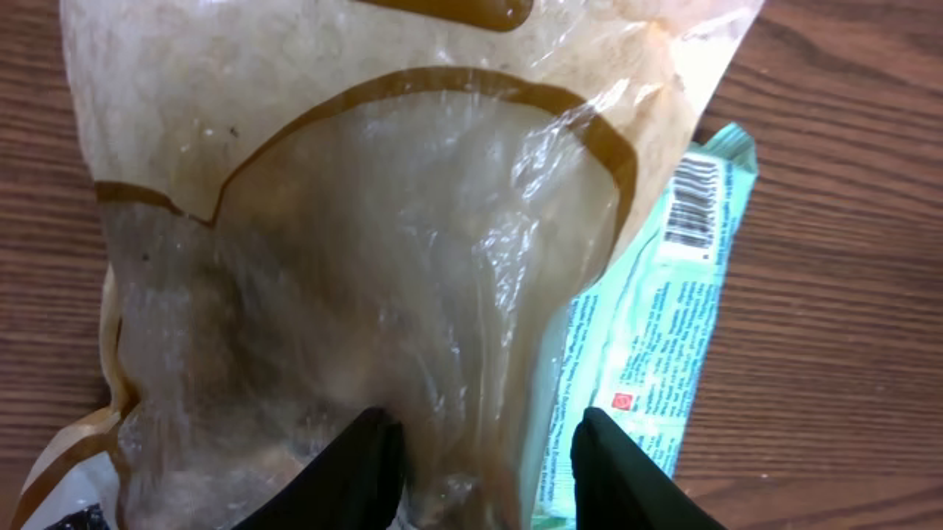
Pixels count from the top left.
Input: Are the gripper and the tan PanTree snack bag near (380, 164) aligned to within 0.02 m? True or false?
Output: False
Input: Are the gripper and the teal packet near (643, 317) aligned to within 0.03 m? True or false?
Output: False
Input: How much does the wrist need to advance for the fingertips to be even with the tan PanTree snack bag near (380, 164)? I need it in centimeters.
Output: About 3.6 cm
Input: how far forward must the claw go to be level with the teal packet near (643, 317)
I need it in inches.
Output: About 1.6 in
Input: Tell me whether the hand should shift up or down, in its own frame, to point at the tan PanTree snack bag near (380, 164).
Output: Up
